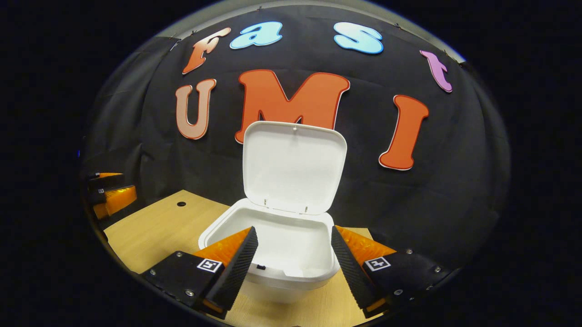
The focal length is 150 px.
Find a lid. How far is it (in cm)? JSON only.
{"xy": [293, 152], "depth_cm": 26.1}
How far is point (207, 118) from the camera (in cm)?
47.9
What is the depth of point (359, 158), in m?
0.446
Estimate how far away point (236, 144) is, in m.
0.503
